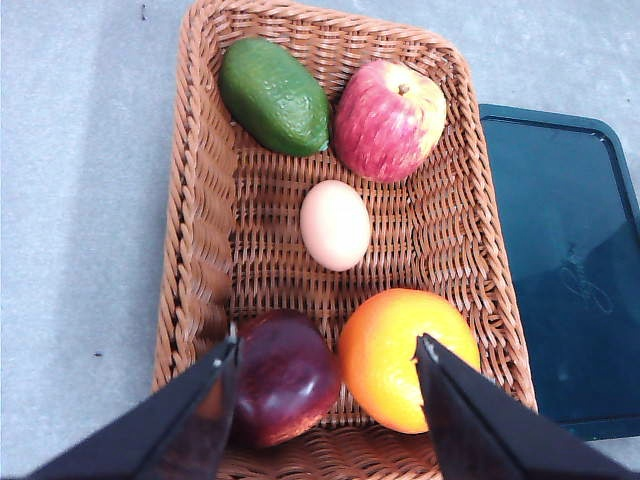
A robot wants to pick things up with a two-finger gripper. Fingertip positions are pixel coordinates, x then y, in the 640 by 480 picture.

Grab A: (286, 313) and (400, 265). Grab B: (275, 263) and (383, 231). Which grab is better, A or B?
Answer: B

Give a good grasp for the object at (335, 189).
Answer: [[284, 183], [377, 279]]

